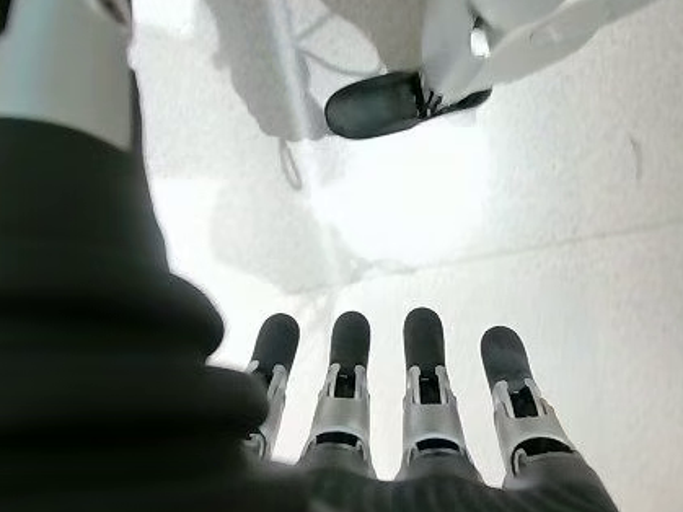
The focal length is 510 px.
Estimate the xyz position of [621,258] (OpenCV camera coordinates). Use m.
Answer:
(0.360, 0.003, 0.646)

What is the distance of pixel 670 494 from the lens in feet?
2.46

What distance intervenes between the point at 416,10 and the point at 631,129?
0.30m

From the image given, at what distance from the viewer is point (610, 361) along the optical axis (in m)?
0.69

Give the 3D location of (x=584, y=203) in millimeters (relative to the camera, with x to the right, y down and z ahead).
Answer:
(304, -66, 626)

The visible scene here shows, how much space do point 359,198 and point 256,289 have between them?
168 millimetres

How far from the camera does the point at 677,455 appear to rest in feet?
2.40

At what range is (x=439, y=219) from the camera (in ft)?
2.05

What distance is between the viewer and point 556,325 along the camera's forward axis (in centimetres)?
67.3

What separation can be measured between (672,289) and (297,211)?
1.624 feet

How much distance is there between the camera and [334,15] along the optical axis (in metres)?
0.53

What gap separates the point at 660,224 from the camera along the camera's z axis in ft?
2.07

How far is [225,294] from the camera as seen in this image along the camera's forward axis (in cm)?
62.7

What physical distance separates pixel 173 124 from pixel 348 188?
204mm

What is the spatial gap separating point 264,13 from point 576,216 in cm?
43.7

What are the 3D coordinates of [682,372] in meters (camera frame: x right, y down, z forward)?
(0.463, 0.157, 0.694)

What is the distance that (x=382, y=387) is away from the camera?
0.69 metres

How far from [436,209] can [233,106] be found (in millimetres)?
264
